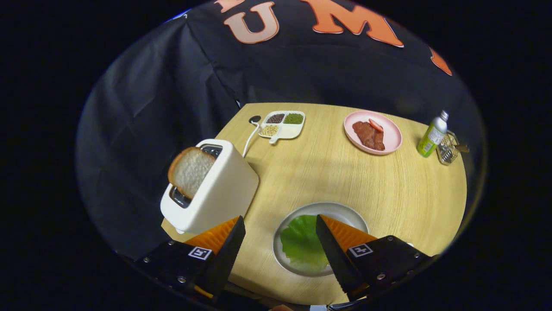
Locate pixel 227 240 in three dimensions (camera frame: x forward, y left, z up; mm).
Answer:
(91, 42, -73)

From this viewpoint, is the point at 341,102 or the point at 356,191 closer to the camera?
the point at 356,191

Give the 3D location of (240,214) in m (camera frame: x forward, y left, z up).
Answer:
(0.297, 0.092, -0.139)

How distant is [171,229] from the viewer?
330mm

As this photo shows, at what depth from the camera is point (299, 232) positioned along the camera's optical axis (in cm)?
25.0

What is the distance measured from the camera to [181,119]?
0.699 meters

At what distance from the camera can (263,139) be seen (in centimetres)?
48.1

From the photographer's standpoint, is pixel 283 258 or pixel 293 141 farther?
pixel 293 141

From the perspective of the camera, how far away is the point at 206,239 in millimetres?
87

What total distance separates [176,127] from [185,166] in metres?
0.738

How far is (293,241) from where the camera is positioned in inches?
9.49

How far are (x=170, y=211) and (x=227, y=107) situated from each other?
0.870m

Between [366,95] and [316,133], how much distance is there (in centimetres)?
32.8

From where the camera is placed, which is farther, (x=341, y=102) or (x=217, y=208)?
(x=341, y=102)

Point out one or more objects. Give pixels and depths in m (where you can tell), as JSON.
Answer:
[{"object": "leafy greens", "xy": [302, 244], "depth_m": 0.232}, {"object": "green-labelled bottle", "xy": [431, 136]}, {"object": "white divided dish", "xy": [282, 124], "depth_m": 0.486}, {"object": "counter", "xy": [388, 190], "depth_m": 0.275}, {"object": "grey plate", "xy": [345, 211], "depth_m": 0.262}, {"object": "small wire basket", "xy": [448, 149]}]

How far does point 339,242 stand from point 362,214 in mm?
237

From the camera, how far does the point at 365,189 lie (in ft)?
0.973

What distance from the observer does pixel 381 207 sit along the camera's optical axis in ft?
0.839
